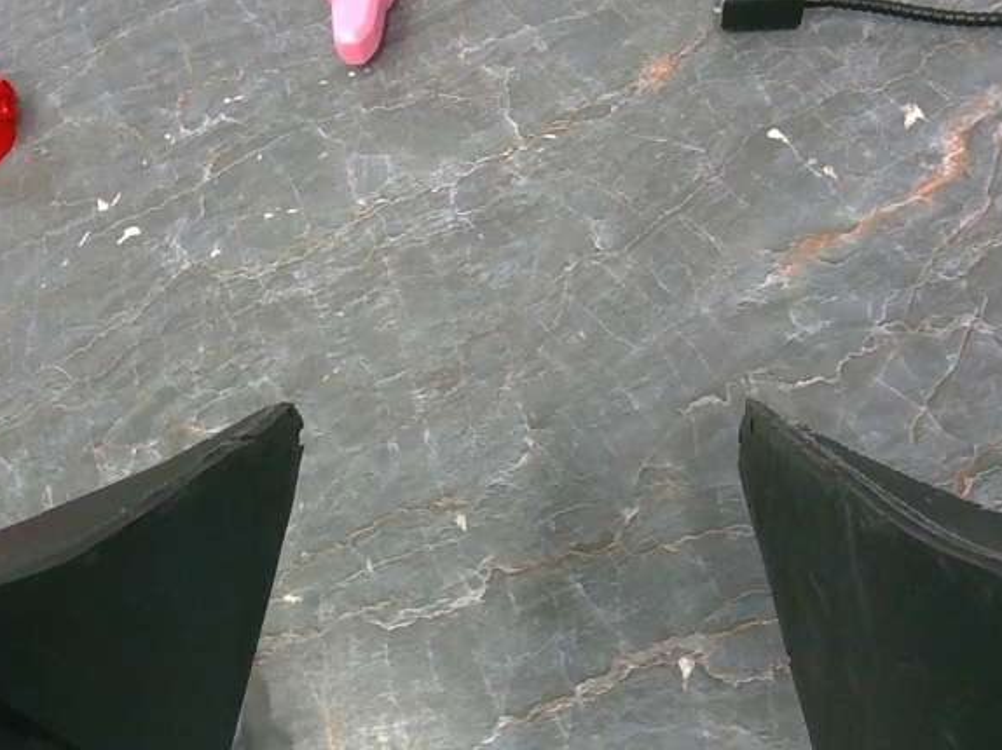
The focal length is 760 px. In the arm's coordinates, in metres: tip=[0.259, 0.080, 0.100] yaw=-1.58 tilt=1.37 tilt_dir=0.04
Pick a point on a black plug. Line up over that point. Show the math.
Black plug: pixel (760, 4)
Where the gripper would land: (583, 526)
Gap right in the image ≈ 0.077 m
Gap up in the image ≈ 0.190 m
Image right, in the arm's axes = (cos(yaw), sin(yaw)) = (cos(-1.58), sin(-1.58)) = (-0.009, -1.000)
Image up, in the arm's axes = (-sin(yaw), cos(yaw)) = (1.000, -0.009)
Move = gap right * image right + gap up * image up = 0.077 * (-0.009, -1.000) + 0.190 * (1.000, -0.009) = (0.189, -0.079) m
Goal = tip + move = (0.259, 0.080) + (0.189, -0.079) = (0.448, 0.001) m
Length of the move = sqrt(0.189^2 + (-0.079)^2) = 0.205 m
Already lined up (within 0.02 m)? 0.205 >= 0.02, so no
